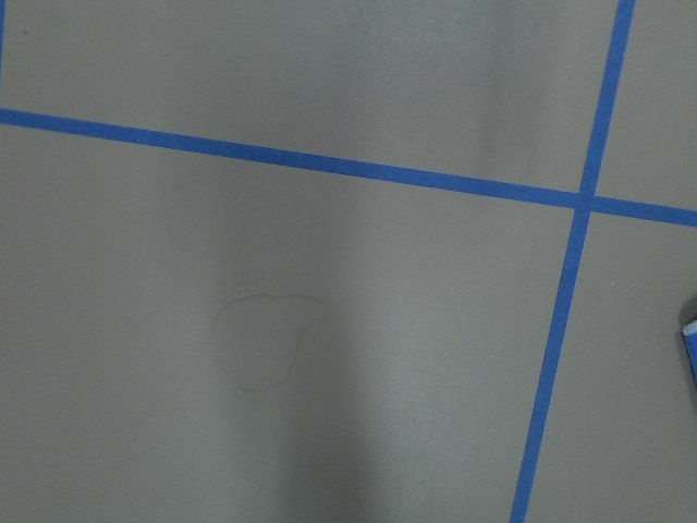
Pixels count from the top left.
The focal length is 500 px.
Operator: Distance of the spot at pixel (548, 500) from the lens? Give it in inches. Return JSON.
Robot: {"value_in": 13.6}
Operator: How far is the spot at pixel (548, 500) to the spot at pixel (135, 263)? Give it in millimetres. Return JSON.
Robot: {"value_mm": 329}
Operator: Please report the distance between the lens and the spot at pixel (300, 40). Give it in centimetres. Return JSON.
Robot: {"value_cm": 32.3}
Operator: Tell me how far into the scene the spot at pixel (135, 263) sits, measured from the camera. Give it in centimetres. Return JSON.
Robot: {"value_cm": 34.8}
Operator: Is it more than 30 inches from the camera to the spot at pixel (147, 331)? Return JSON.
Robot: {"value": false}
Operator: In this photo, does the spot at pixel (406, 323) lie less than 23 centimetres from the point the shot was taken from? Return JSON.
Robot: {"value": false}
